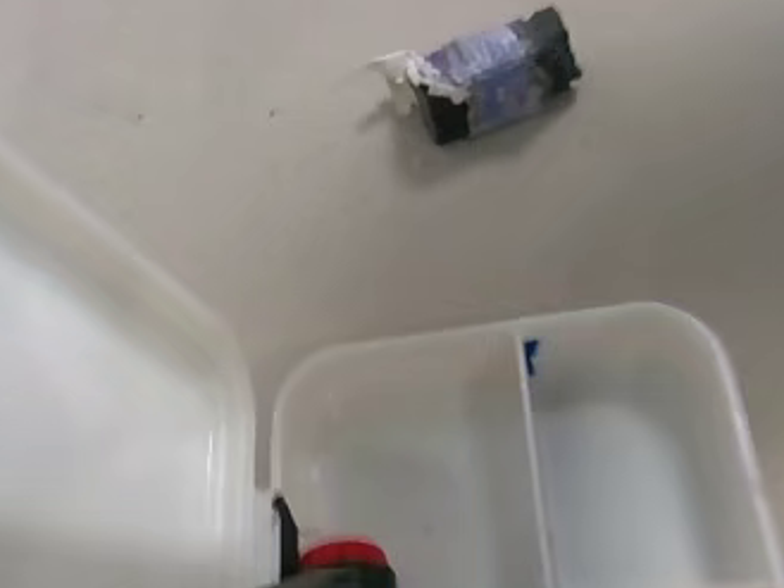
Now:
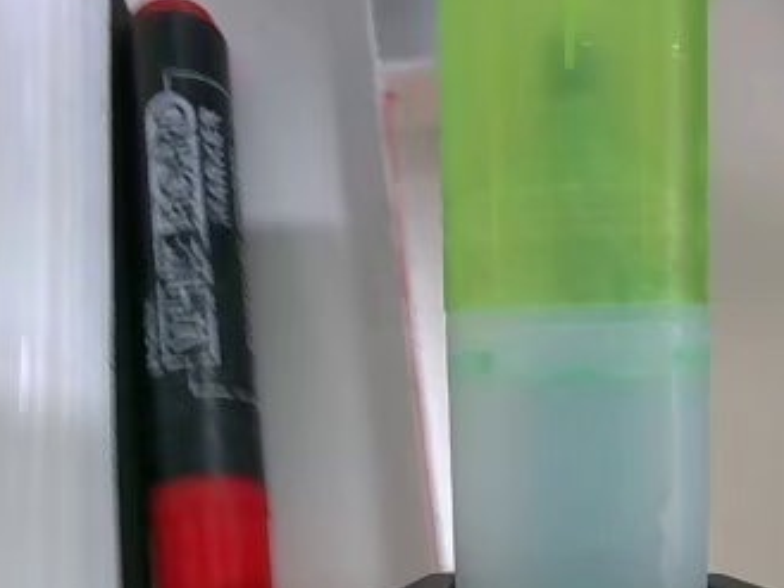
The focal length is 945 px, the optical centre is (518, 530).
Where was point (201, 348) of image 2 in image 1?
out of view
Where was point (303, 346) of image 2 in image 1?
out of view
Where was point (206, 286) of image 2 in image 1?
out of view
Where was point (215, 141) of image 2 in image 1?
out of view
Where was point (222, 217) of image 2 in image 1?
out of view
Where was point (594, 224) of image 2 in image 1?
out of view
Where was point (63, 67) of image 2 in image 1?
out of view
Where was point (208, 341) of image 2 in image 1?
out of view
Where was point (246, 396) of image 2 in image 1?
out of view
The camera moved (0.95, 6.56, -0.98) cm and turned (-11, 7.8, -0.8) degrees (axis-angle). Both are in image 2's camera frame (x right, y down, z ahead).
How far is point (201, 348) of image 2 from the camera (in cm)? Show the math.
Match in image 1: out of view, so can't triangulate
Estimated depth ≈ 14.4 cm
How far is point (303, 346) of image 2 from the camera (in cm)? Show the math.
Match in image 1: out of view, so can't triangulate
Estimated depth ≈ 16.0 cm
